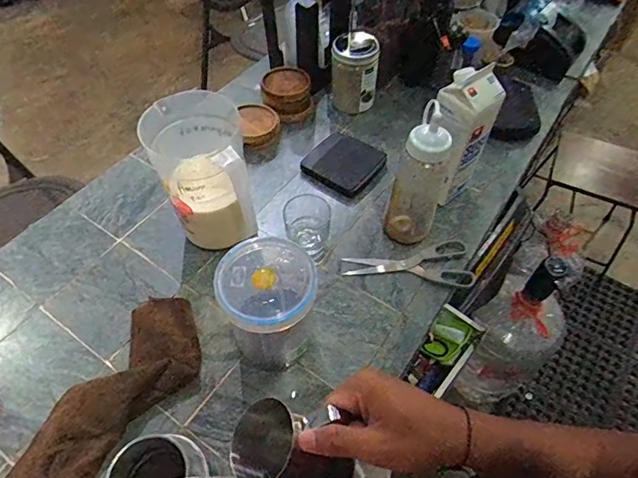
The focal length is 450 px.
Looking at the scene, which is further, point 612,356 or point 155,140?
point 612,356

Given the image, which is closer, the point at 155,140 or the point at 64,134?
the point at 155,140

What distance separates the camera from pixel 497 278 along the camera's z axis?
1294 mm

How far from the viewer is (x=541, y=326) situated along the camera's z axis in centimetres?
126.3

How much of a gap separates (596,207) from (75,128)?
2.511 metres

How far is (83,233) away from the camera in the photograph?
2.476 ft

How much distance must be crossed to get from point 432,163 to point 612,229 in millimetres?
1833

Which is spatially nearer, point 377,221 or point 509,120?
point 377,221

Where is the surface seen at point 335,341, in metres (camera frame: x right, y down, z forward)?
(0.024, 0.145, 0.636)

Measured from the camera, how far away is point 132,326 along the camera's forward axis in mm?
635

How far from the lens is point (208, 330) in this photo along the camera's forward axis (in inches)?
25.37

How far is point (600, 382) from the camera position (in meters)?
1.654

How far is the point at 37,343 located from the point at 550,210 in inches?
82.39

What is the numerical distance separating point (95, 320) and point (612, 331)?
184.6 cm

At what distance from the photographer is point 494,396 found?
1546 millimetres

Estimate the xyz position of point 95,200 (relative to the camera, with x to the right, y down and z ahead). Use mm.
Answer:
(-395, -68, 796)

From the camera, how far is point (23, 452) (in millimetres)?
557

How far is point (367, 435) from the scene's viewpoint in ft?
1.117

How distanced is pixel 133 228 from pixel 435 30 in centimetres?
65.5

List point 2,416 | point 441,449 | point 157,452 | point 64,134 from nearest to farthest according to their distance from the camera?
point 441,449 → point 157,452 → point 2,416 → point 64,134

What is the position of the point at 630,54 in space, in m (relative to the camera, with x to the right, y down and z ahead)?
(1.600, -0.949, 2.306)

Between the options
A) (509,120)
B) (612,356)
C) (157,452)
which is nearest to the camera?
(157,452)

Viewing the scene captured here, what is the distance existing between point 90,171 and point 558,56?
224.1 centimetres
